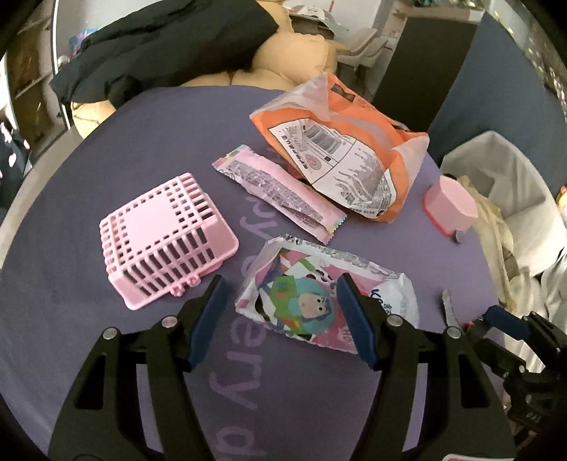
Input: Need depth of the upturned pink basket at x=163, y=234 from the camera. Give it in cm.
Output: The camera is 10.1 centimetres from the upturned pink basket at x=163, y=234.
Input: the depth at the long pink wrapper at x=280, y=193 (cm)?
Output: 16.2 centimetres or so.
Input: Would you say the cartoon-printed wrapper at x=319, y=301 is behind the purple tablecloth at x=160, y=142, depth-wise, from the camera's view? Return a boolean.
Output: False
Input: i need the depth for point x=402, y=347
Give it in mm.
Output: 57 millimetres from the camera.
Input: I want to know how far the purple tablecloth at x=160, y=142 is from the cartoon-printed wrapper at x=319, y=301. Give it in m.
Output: Roughly 0.224 metres in a straight line.
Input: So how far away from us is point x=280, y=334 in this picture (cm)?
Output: 11.2 centimetres or so.
